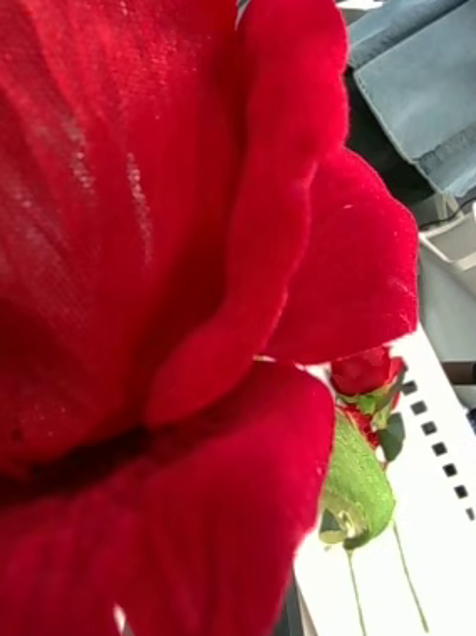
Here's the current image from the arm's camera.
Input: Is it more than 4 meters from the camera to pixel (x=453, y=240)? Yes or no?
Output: No
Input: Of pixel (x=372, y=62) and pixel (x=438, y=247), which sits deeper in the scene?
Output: Looks like pixel (x=438, y=247).
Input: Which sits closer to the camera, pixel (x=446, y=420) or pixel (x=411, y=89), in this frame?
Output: It looks like pixel (x=446, y=420) is nearer.
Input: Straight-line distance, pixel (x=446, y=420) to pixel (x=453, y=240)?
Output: About 1.17 meters apart.
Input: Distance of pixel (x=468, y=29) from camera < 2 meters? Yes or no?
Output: Yes
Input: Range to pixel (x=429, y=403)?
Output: Pixel (x=429, y=403) sits about 0.78 meters away.
